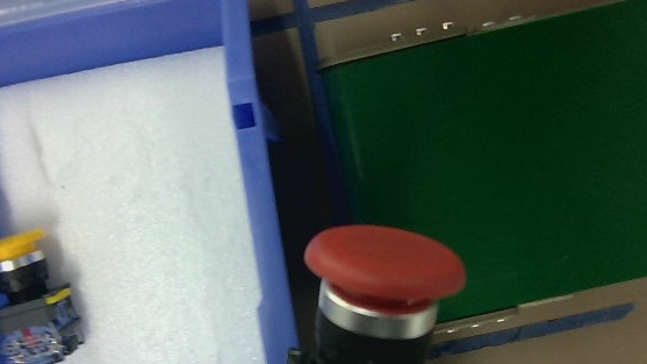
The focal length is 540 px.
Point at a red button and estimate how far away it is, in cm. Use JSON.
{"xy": [385, 269], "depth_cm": 13.3}
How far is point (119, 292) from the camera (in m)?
0.338
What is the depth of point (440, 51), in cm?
28.5
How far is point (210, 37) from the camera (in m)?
0.320
